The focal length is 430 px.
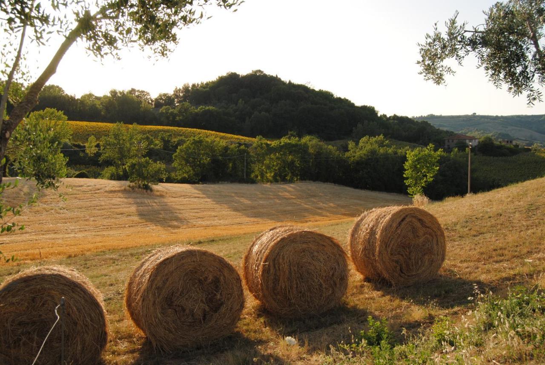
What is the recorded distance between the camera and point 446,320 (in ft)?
21.1

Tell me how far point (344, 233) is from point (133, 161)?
31007 millimetres

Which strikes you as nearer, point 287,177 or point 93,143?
point 93,143

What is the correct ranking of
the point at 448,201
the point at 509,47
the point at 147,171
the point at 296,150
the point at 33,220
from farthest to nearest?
the point at 296,150
the point at 147,171
the point at 33,220
the point at 448,201
the point at 509,47

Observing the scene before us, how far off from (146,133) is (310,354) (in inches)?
2651

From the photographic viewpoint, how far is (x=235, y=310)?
7.74 metres

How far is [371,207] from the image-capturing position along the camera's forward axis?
45812 mm

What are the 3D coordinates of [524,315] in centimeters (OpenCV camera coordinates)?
(348, 184, 592)

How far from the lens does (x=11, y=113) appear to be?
584 cm

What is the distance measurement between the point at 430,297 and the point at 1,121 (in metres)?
8.38

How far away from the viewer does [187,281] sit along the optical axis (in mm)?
7469

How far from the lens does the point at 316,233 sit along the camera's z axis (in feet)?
29.9

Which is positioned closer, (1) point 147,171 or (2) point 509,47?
(2) point 509,47

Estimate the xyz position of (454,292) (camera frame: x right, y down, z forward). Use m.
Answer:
(3.96, 2.39, 9.32)

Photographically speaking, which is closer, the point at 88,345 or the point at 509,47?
the point at 88,345

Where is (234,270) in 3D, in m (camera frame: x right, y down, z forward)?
(-0.70, 1.63, 7.95)

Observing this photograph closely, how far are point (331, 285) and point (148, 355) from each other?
153 inches

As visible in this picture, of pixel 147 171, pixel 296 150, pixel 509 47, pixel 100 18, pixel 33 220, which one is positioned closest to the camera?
pixel 100 18

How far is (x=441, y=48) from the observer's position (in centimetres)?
902

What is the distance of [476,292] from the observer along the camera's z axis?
345 inches

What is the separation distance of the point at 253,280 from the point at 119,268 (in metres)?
6.86

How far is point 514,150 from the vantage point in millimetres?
72000

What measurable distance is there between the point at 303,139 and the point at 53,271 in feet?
208
